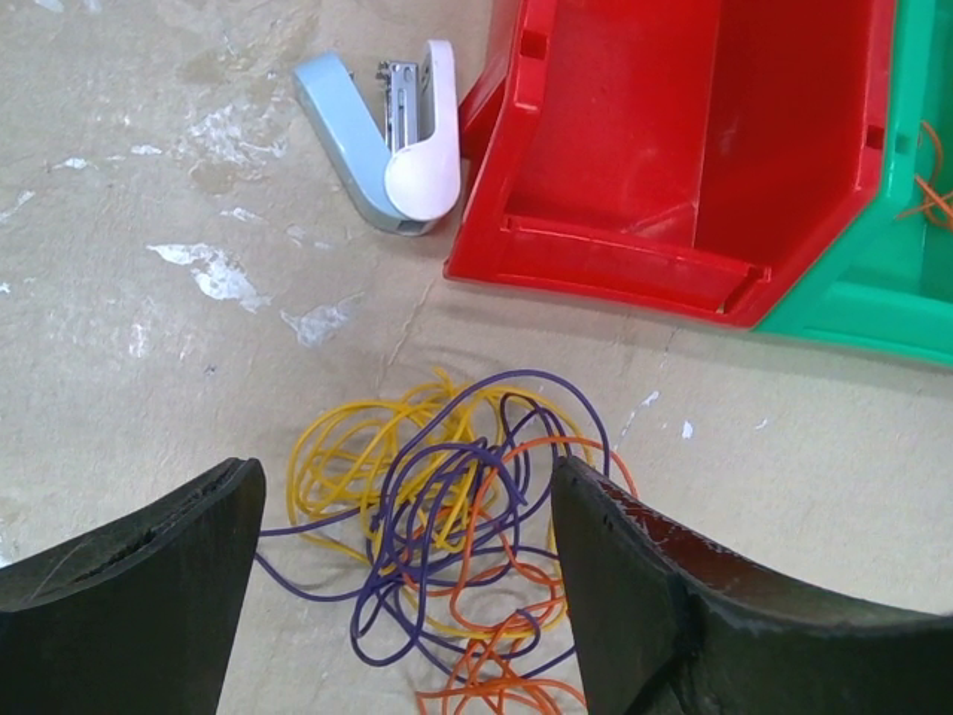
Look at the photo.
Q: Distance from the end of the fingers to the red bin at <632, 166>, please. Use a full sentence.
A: The red bin at <632, 166> sits 17.6 centimetres from the gripper's fingertips.
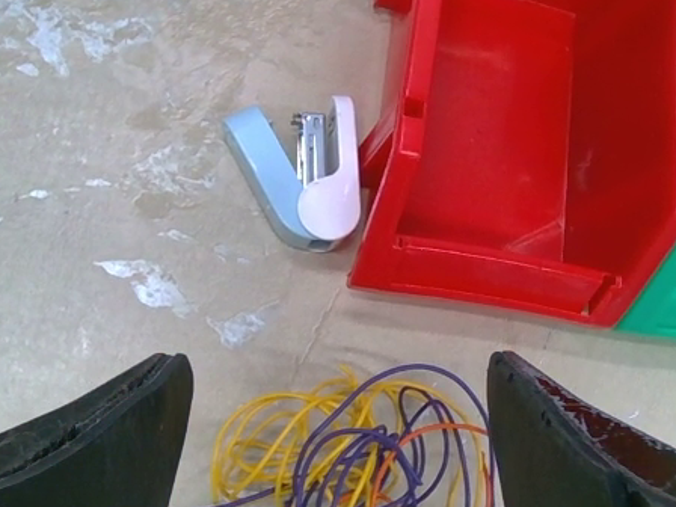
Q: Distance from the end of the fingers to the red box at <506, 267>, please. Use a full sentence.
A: The red box at <506, 267> sits 13.0 centimetres from the gripper's fingertips.
